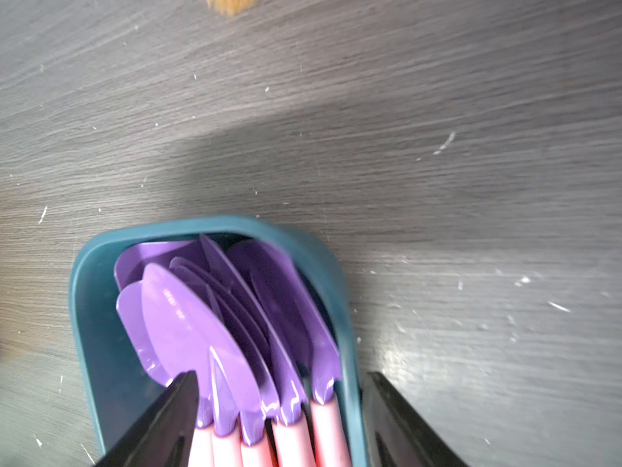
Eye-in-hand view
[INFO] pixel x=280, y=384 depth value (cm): 12
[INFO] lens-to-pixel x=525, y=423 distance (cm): 15
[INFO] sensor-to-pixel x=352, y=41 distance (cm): 14
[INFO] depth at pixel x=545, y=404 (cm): 14
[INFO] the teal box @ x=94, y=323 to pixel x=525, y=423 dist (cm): 24
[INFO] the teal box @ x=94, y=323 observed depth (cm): 14
